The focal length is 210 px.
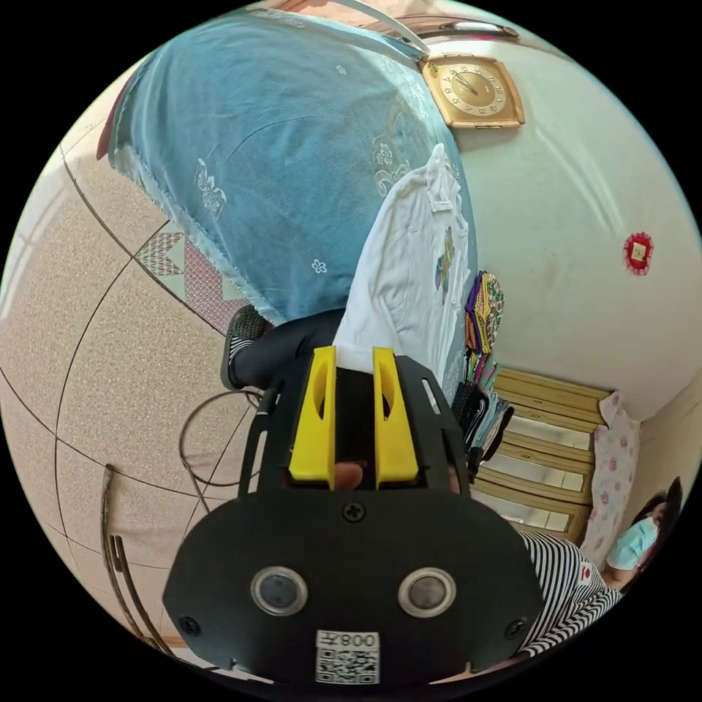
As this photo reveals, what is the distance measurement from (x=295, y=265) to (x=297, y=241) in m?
0.05

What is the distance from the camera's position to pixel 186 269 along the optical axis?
0.42 m

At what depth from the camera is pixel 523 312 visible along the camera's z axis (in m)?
1.06

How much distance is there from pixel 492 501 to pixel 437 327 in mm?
1627

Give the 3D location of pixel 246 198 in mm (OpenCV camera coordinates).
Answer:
(-119, -173, 167)

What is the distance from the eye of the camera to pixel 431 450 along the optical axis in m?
0.07

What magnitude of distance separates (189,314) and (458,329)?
951 mm

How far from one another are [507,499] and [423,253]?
185.1cm

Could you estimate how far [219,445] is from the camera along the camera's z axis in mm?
594

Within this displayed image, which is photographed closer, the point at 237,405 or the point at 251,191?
the point at 251,191

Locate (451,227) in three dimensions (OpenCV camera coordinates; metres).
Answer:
(0.289, -0.380, 0.495)

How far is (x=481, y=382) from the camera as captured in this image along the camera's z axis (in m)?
1.25

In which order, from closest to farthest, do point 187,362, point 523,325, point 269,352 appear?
point 269,352 → point 187,362 → point 523,325

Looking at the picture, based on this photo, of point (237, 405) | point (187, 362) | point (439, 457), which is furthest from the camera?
point (237, 405)

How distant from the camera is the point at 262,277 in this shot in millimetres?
307

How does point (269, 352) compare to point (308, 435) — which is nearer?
point (308, 435)

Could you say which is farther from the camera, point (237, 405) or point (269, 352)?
point (237, 405)

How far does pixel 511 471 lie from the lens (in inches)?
47.14

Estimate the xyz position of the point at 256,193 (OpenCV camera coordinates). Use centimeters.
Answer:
(-10.2, -17.0, 16.0)

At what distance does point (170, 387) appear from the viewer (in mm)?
442

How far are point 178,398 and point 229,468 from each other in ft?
1.15

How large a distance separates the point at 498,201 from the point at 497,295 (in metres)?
0.50

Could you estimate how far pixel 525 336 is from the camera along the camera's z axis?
1216 millimetres
